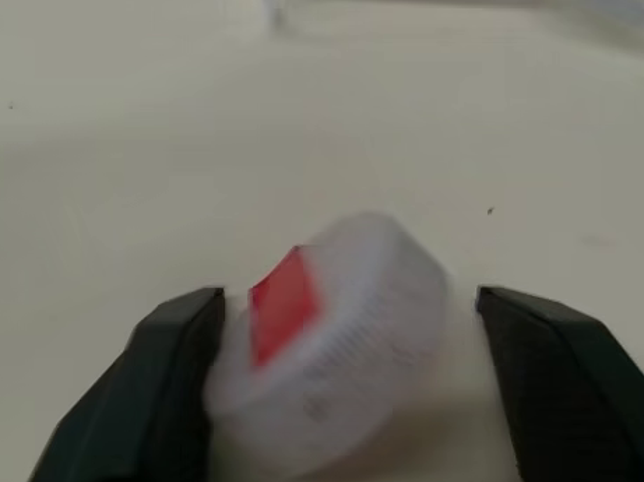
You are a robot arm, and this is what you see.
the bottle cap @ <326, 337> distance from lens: 7.1 cm.
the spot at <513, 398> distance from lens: 8.2 cm.
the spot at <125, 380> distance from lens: 6.5 cm.
